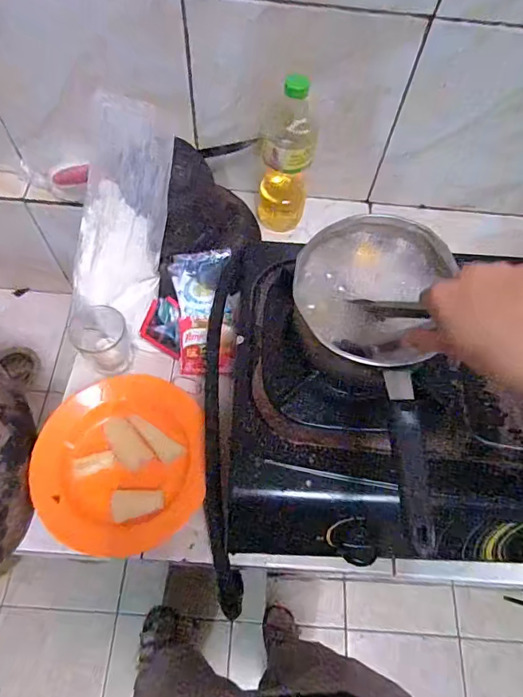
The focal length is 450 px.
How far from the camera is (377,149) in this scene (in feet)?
2.275

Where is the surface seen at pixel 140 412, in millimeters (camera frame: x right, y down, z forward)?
(-159, 84, 589)

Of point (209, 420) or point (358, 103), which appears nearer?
point (209, 420)

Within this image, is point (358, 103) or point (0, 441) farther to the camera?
point (358, 103)

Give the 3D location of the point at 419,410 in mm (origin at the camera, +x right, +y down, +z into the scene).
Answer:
(178, 70, 504)

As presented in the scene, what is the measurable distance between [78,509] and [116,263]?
0.300 m

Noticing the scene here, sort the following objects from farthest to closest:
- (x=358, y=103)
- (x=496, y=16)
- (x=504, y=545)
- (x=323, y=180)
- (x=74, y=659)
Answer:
1. (x=74, y=659)
2. (x=323, y=180)
3. (x=358, y=103)
4. (x=496, y=16)
5. (x=504, y=545)

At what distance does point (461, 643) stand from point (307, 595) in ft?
1.330

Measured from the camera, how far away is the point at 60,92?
633 millimetres

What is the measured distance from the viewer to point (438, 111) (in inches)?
25.22

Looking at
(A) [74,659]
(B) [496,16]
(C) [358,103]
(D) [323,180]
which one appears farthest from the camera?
(A) [74,659]

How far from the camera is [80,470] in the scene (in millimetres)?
538

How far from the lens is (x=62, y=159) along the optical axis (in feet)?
2.314

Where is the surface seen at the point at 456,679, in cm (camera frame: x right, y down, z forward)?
(48.2, 81.9, 110.7)

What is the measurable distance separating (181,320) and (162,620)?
89.9cm

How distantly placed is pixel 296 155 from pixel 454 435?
0.410m

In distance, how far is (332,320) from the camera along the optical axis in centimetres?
43.9

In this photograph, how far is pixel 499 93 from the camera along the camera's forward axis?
62.4cm

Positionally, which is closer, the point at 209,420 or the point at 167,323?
the point at 209,420

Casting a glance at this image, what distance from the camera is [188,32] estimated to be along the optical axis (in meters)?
0.557

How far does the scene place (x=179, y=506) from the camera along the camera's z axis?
549mm

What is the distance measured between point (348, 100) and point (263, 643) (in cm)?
118.9

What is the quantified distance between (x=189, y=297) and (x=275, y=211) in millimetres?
219
